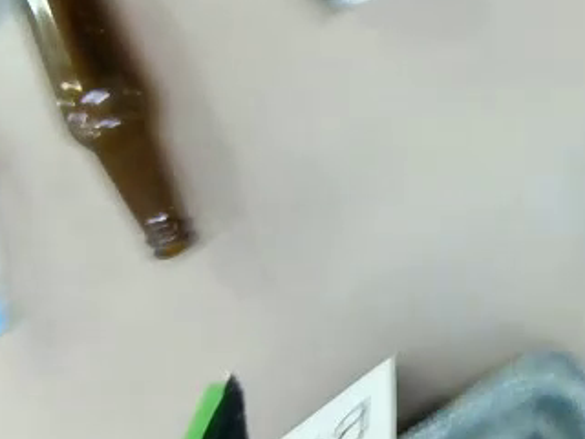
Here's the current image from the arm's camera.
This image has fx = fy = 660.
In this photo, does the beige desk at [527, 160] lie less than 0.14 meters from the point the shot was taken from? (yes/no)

no

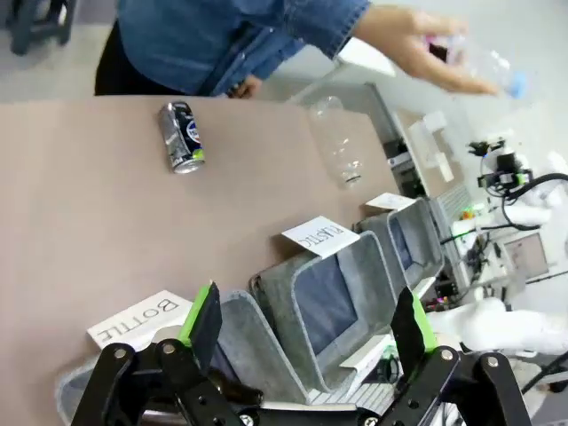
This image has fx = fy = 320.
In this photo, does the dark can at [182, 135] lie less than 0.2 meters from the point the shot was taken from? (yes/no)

no

